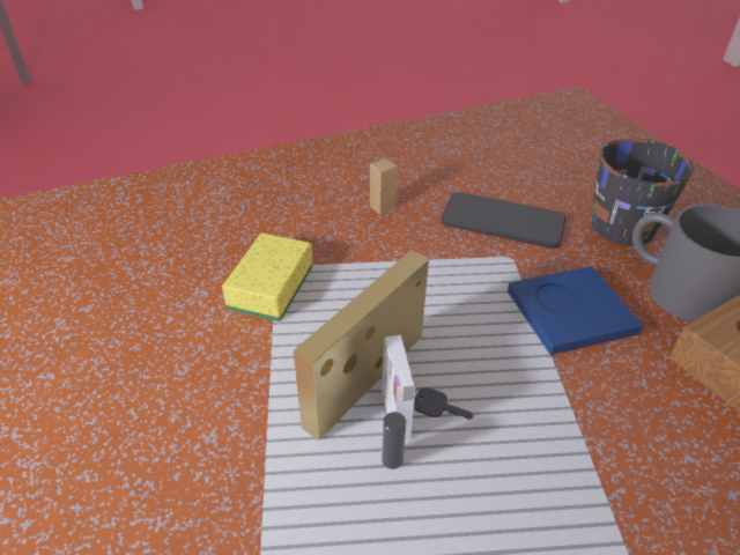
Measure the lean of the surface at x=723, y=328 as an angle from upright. About 90 degrees
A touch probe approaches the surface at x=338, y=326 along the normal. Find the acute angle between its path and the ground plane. About 90 degrees
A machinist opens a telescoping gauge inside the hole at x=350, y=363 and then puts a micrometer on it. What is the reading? About 20 millimeters
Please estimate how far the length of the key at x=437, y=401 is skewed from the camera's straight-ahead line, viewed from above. About 67 degrees
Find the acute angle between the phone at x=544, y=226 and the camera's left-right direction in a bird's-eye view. About 20 degrees
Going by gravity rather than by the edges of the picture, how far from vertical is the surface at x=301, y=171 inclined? About 90 degrees
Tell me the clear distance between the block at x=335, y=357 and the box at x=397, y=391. About 10 millimeters
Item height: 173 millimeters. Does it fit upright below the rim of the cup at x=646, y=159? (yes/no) No
